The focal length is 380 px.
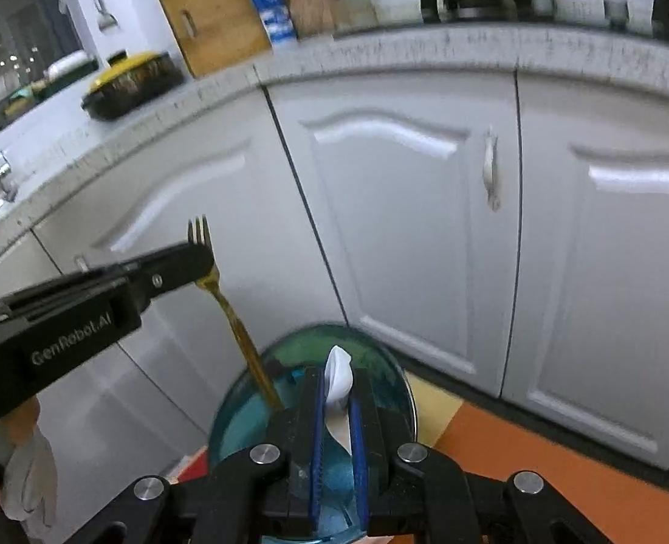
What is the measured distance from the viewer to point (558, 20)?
1.008 ft

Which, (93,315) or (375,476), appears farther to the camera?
(93,315)

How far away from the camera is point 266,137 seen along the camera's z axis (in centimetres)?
67.1

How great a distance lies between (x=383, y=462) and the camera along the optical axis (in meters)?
0.075

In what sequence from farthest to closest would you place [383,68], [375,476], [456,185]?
[456,185], [383,68], [375,476]

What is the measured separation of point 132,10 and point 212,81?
0.659 m

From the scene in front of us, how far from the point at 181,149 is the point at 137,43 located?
65.0cm

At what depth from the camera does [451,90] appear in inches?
16.02

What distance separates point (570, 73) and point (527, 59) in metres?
0.049

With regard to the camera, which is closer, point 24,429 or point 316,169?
point 24,429

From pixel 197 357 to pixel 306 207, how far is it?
0.388 metres

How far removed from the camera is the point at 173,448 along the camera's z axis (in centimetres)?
70.2

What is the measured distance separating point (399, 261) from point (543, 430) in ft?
1.588

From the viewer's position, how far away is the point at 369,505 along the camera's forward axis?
2.55 inches

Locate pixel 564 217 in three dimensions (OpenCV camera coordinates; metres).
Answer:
(0.290, -0.070, 0.405)

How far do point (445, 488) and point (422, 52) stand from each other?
438 millimetres

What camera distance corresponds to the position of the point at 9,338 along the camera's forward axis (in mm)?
71

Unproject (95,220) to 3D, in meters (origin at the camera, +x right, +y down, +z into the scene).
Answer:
(-0.362, -0.081, 0.482)

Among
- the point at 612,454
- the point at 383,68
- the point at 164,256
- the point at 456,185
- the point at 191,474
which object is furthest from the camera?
the point at 612,454

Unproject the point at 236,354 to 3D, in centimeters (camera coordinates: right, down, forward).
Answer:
(-21.1, 17.6, 77.3)

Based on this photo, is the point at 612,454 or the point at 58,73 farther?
the point at 58,73

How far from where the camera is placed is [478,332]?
0.667 m

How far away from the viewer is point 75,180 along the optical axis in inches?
16.71
